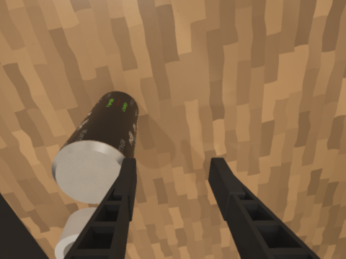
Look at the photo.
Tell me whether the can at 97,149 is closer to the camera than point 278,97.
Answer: yes
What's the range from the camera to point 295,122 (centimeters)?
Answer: Somewhere near 28.1 cm.
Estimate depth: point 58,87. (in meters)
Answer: I'd estimate 0.217 m.
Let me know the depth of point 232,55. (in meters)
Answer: Depth: 0.230 m.
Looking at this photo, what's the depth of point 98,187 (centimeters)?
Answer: The camera is 12.3 cm from point 98,187.
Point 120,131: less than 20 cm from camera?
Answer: yes
